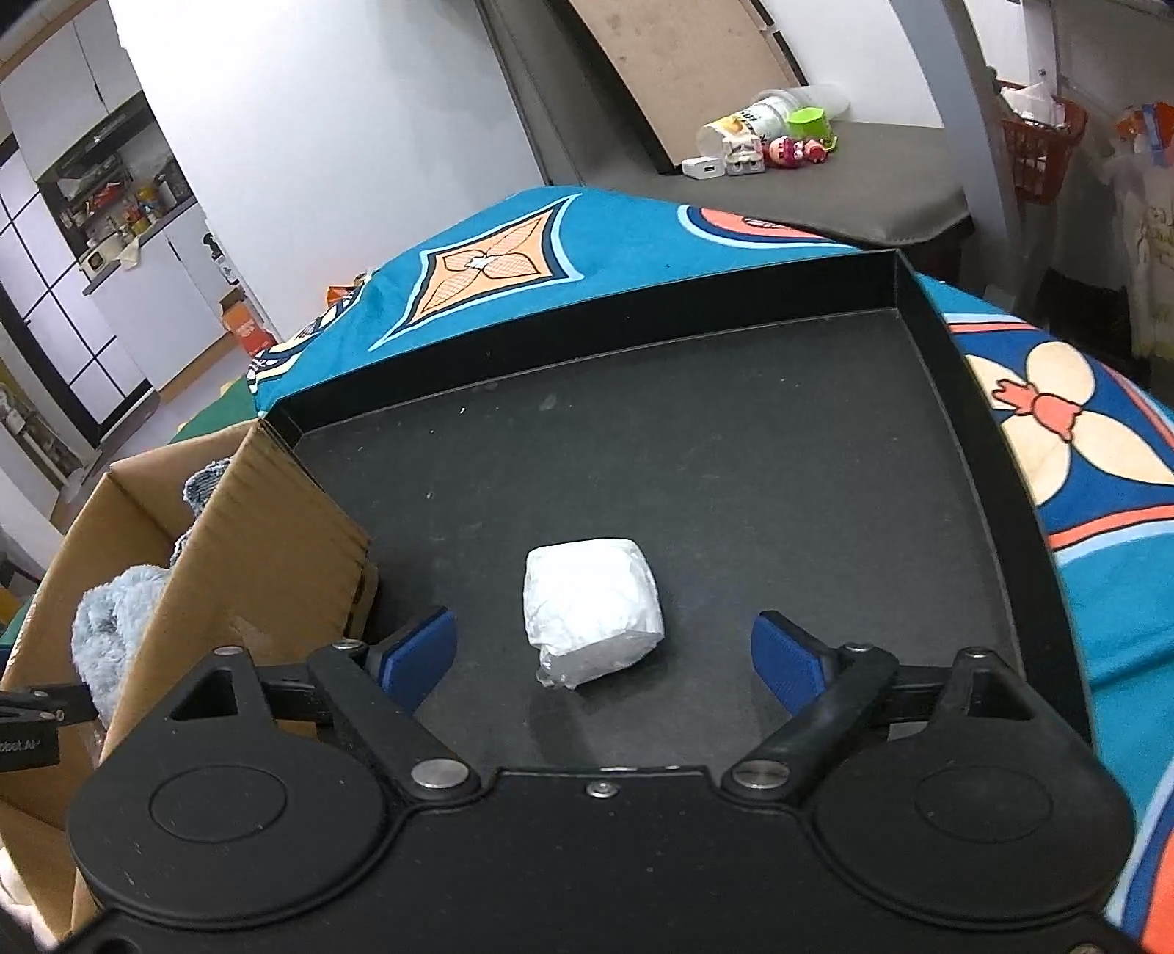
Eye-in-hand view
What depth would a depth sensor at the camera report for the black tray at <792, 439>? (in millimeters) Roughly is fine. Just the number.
212
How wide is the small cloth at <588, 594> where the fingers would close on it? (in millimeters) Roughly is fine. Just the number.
42
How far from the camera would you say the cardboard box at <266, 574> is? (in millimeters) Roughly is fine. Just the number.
157
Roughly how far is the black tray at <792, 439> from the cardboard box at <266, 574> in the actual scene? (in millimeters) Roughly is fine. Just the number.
203
